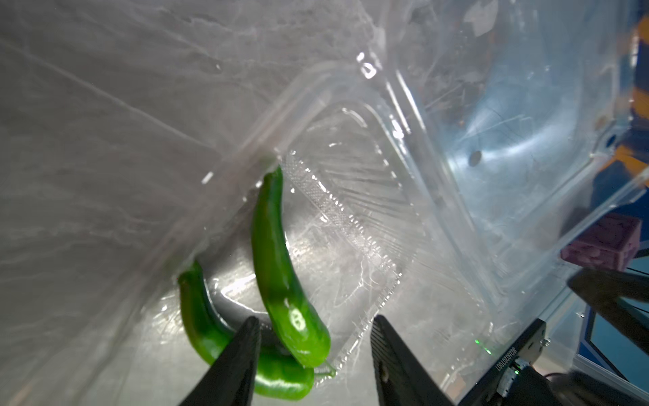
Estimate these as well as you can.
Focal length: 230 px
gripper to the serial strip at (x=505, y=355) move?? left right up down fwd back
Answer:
0.263m right, 0.236m down and 0.129m forward
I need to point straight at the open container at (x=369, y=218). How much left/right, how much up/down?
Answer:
0.034m right and 0.009m up
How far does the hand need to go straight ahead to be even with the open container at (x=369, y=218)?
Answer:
0.068m
